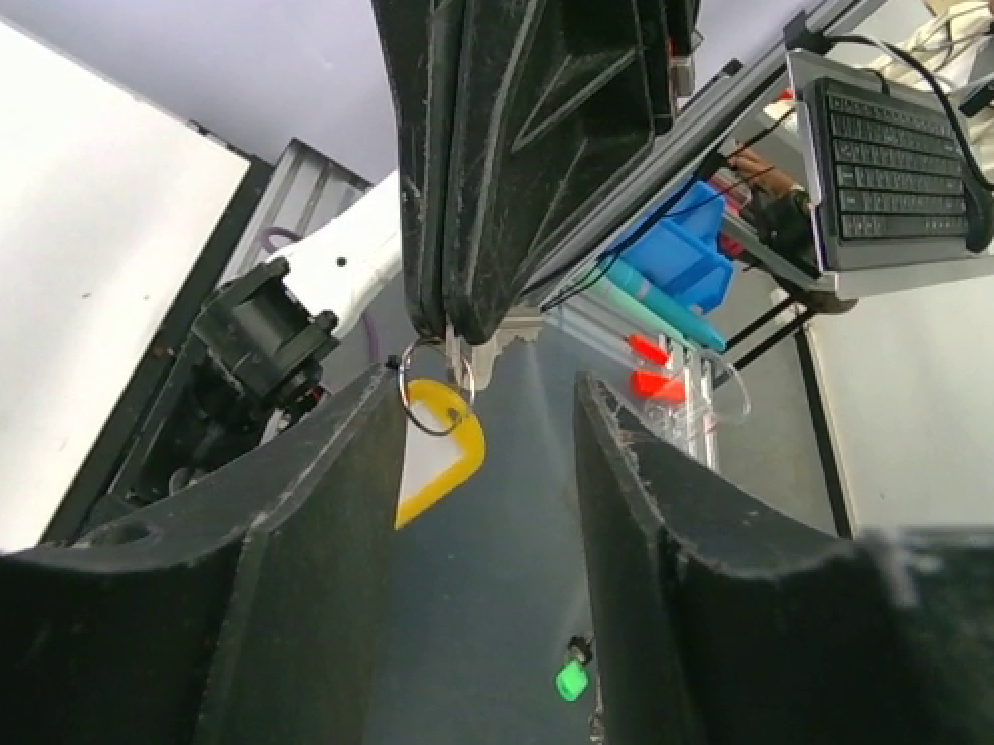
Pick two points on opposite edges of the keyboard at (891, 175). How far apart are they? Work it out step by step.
Physical size ~ 14.6 cm
Edge pixels: (882, 94), (901, 264)
Size in the image = sqrt((901 - 882)**2 + (264 - 94)**2) = 171 px
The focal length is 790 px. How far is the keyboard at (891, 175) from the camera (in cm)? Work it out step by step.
Depth = focal length * physical size / size in the image = 790 * 14.6 / 171 = 67.5 cm
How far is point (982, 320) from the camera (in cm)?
237.6
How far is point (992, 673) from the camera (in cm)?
3.0
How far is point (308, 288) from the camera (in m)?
0.502
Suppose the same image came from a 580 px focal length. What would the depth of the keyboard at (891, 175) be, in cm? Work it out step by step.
Depth = focal length * physical size / size in the image = 580 * 14.6 / 171 = 49.5 cm
